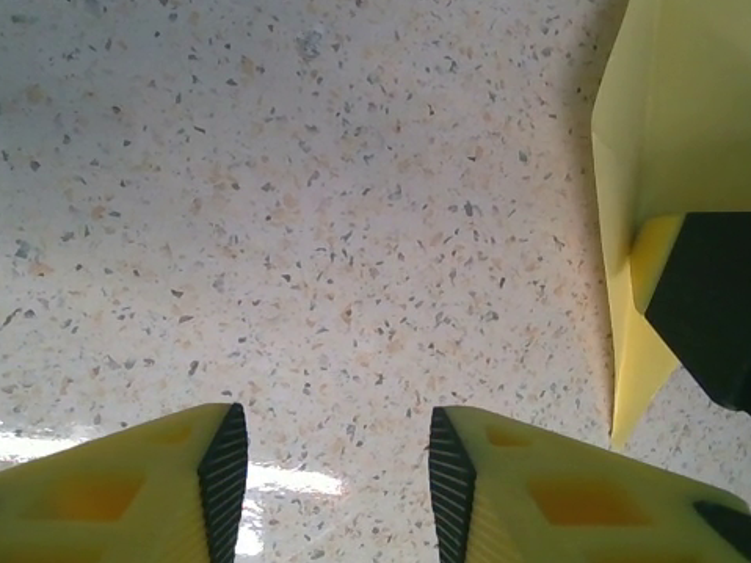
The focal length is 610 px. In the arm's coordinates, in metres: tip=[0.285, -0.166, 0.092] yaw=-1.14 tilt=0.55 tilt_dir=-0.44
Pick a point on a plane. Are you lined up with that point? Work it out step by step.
Plane: at (721, 71)
Spot straight below the gripper: (212, 299)
Offset right in the image: about 0.197 m
Offset up in the image: about 0.069 m
Image right, in the arm's axes = (cos(yaw), sin(yaw)) = (cos(-1.14), sin(-1.14)) = (0.418, -0.909)
Image up, in the arm's axes = (-sin(yaw), cos(yaw)) = (0.909, 0.418)
Move = offset right * image right + offset up * image up = 0.197 * (0.418, -0.909) + 0.069 * (0.909, 0.418) = (0.145, -0.150) m
Goal = tip + move = (0.285, -0.166) + (0.145, -0.150) = (0.430, -0.316) m
Distance to move = sqrt(0.145^2 + (-0.150)^2) = 0.209 m
Lined up (within 0.02 m)? 0.209 >= 0.02, so no
